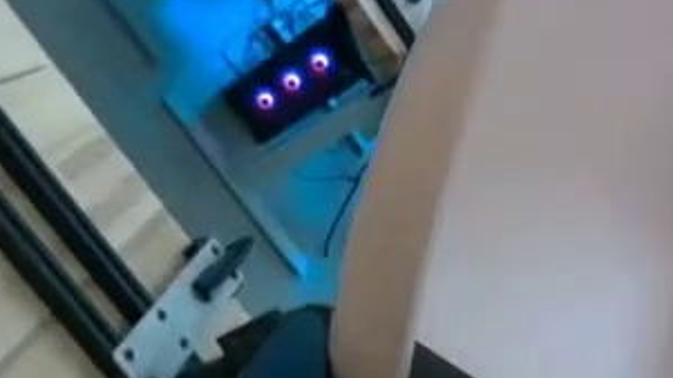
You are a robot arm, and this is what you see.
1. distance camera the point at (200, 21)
2.61 meters.
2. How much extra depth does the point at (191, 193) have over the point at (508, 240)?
1.94 meters.
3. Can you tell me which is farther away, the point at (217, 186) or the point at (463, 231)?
The point at (217, 186).
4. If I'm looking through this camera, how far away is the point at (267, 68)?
2.41 meters.
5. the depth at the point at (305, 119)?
2.38 meters.
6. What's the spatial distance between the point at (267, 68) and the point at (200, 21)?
0.38 meters.
